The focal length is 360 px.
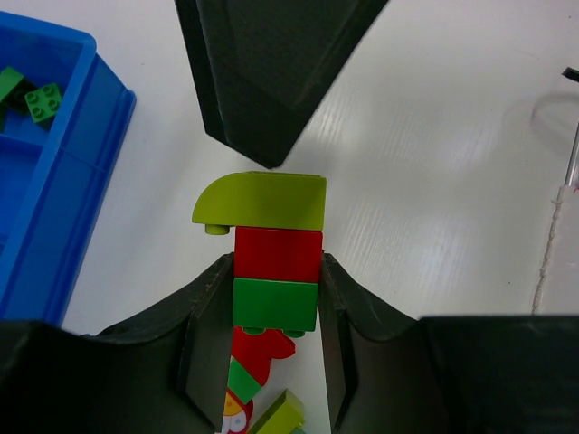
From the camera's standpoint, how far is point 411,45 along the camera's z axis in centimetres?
36.1

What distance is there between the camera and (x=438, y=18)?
367mm

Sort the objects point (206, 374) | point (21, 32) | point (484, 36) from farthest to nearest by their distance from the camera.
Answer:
point (484, 36)
point (21, 32)
point (206, 374)

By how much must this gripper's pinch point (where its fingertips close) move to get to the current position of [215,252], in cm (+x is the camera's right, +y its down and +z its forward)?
(-6.4, 1.4, 17.8)

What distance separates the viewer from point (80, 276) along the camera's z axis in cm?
32.4

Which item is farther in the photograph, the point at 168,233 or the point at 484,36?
the point at 484,36

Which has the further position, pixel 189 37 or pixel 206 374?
pixel 189 37

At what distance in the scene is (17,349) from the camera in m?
0.03

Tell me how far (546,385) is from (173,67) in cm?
39.6

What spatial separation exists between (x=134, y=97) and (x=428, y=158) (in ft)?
0.96

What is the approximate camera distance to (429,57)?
14.13 inches

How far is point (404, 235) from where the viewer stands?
1.080 feet

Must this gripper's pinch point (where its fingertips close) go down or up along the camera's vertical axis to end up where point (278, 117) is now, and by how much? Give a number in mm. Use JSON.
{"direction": "up", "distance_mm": 38}

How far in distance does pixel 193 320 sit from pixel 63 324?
1.013 feet

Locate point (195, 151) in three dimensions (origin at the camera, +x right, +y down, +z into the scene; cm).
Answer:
(-9.4, -6.4, 34.4)

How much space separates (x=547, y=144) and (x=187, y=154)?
35.1cm

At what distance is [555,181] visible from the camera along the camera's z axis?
1.106ft

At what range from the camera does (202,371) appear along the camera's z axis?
8.7 cm

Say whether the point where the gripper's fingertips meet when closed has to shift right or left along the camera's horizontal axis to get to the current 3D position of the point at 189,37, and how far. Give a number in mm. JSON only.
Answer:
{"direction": "left", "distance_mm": 31}

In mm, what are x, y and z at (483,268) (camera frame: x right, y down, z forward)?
(175, 47, 324)

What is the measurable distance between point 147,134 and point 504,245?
357 mm

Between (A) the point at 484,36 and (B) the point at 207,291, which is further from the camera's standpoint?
(A) the point at 484,36

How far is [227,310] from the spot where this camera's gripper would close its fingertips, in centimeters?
3.4

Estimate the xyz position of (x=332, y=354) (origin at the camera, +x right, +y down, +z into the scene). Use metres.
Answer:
(0.010, 0.036, 0.093)

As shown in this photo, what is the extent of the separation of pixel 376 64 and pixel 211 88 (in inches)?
10.85

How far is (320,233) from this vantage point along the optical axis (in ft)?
0.42

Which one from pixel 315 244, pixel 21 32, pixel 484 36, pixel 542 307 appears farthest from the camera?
pixel 484 36
